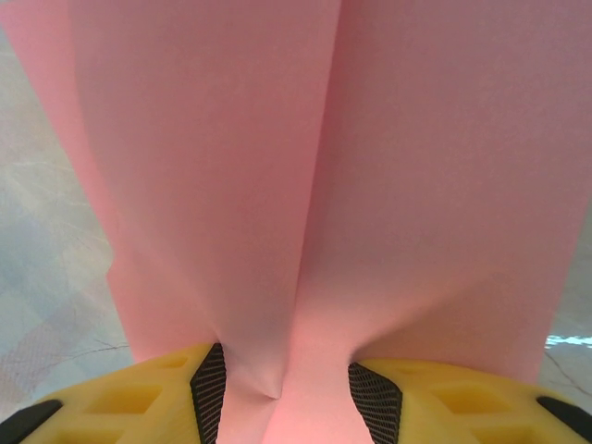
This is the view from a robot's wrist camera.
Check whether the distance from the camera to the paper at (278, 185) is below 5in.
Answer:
Yes
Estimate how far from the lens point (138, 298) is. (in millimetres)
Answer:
About 84mm
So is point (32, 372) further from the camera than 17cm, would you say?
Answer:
No
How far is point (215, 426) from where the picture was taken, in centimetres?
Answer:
About 8.5cm
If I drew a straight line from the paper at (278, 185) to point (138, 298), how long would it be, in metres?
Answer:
About 0.047m
